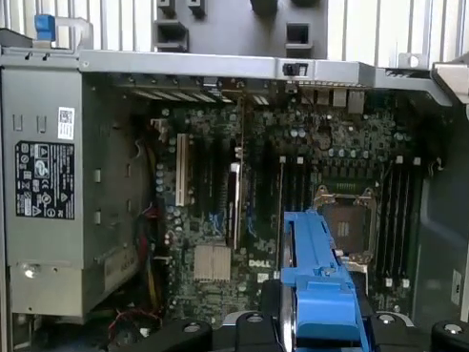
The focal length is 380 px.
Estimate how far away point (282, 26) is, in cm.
45.1
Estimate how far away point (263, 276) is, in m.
0.47
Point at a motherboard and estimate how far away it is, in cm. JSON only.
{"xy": [242, 161], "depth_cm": 38.5}
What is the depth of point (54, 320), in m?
0.37
